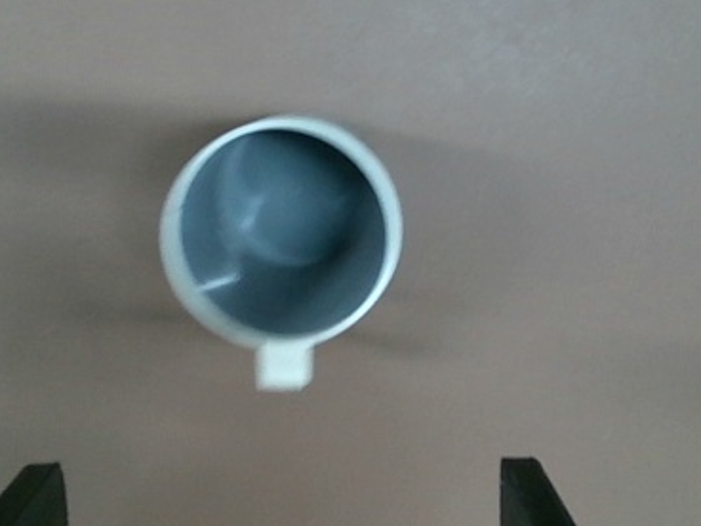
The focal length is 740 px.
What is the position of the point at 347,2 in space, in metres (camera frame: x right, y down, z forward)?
(-0.001, -0.118, 0.326)

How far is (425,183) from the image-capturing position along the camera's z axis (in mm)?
348

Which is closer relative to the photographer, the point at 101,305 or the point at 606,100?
the point at 606,100

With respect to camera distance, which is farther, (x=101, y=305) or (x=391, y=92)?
(x=101, y=305)

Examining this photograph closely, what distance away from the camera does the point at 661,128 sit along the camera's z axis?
1.124 ft

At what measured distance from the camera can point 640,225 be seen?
355 mm

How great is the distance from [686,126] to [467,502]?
0.22 m

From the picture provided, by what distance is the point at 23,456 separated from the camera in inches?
15.09

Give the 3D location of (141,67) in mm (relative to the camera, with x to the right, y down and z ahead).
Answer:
(-96, -90, 332)

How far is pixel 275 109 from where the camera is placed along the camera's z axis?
1.110ft

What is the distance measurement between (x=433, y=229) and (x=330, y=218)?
0.163 ft

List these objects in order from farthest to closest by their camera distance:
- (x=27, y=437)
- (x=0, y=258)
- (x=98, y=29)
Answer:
1. (x=27, y=437)
2. (x=0, y=258)
3. (x=98, y=29)

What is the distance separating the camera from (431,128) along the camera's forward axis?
34.1 centimetres

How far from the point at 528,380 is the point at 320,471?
11.5cm

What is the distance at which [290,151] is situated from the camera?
13.38 inches

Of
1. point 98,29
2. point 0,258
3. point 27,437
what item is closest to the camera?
point 98,29

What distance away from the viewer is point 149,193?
0.35m

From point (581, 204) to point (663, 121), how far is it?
0.176 feet

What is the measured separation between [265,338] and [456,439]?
0.15 meters

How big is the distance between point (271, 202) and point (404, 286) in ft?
0.25

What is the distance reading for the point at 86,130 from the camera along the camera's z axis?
340 millimetres

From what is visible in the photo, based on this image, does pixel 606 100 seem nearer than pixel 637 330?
Yes

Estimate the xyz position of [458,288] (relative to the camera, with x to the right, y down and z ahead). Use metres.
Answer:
(0.052, 0.012, 0.362)
